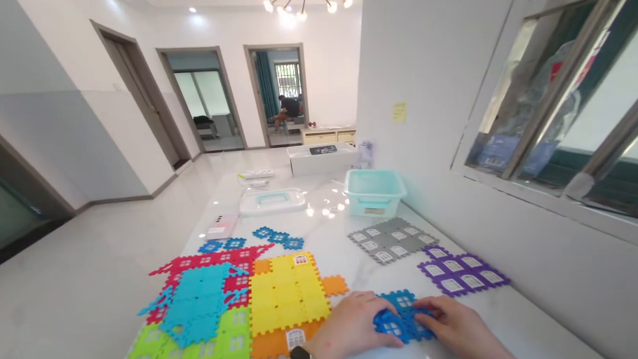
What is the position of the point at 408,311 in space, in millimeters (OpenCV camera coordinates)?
(160, 313, 372)

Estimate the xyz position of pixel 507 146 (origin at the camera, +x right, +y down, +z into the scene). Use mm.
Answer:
(381, -86, 462)

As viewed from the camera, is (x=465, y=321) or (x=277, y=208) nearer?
(x=465, y=321)

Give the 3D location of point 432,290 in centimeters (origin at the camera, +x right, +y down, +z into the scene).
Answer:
(22.5, 29.1, 41.8)

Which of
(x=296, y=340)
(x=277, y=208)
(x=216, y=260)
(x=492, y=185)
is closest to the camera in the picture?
(x=296, y=340)

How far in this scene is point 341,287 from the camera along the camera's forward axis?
428mm

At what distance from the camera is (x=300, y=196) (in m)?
0.842

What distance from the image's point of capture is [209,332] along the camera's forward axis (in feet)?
1.132

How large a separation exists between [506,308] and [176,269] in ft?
2.305

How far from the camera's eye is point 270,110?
274.38 inches

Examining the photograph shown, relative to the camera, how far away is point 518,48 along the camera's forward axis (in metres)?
0.395

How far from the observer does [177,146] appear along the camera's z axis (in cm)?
364.4

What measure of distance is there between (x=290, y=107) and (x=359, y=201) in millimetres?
5789

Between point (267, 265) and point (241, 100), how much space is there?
407.1cm

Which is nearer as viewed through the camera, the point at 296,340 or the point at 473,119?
the point at 296,340

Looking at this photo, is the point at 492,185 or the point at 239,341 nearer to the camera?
the point at 239,341

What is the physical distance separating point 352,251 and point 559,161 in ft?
1.602

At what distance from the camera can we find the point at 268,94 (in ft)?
22.004

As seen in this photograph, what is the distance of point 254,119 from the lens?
403.5 cm

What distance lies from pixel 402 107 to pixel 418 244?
542 mm

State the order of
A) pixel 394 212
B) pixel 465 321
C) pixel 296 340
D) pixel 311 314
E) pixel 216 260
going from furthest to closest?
pixel 394 212, pixel 216 260, pixel 311 314, pixel 296 340, pixel 465 321

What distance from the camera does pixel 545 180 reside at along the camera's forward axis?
1.523ft

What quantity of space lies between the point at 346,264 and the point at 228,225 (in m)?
0.403
